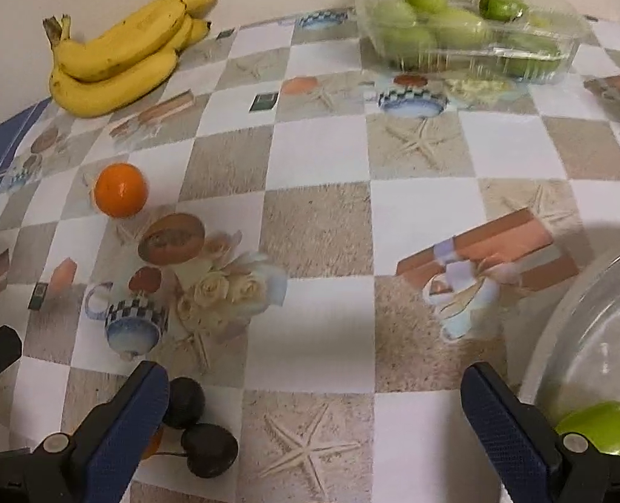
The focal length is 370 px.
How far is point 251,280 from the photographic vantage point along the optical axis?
8.22 inches

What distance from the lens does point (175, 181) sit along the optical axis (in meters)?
0.261

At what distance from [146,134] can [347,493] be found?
1.030 ft

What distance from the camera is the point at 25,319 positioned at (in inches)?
9.28

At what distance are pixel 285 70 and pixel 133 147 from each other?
0.151 m

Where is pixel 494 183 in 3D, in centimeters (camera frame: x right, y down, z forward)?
(11.3, -4.2, 20.5)

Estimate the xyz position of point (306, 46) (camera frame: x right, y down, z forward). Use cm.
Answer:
(-0.3, -19.6, 31.7)

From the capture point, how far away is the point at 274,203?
23.0cm

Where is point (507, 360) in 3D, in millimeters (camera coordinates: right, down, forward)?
(97, 53, 158)

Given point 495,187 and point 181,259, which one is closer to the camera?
point 495,187

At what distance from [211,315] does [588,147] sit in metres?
0.278

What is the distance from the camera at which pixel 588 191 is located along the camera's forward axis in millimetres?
189

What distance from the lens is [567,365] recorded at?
144 millimetres

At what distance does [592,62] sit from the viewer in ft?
0.801

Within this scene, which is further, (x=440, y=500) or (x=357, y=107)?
(x=357, y=107)

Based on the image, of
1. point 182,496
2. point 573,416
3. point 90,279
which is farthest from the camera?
point 90,279

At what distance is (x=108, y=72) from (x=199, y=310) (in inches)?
11.24

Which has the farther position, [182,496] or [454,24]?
[454,24]

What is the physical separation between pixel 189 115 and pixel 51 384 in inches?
9.59

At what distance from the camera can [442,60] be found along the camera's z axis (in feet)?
0.823

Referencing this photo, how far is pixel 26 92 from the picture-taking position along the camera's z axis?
0.427 meters

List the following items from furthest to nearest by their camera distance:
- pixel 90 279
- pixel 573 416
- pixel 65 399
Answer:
1. pixel 90 279
2. pixel 65 399
3. pixel 573 416

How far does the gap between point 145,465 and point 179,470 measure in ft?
0.077
